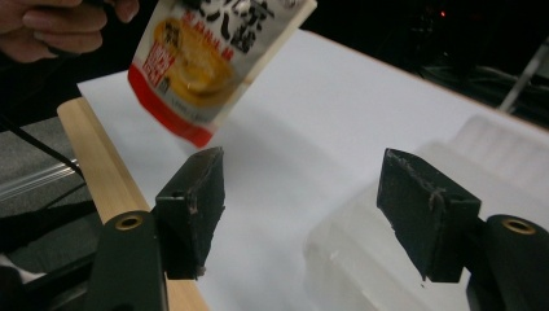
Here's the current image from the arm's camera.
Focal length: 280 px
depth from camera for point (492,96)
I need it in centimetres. Close to 165.4 centimetres.
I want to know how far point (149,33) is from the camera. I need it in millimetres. Depth: 216 millimetres.
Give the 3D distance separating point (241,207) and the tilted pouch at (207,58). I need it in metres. 0.168 metres
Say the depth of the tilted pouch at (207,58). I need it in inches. 8.0 inches or so.
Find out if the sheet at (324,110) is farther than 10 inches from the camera yes
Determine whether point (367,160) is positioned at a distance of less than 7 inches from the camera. no
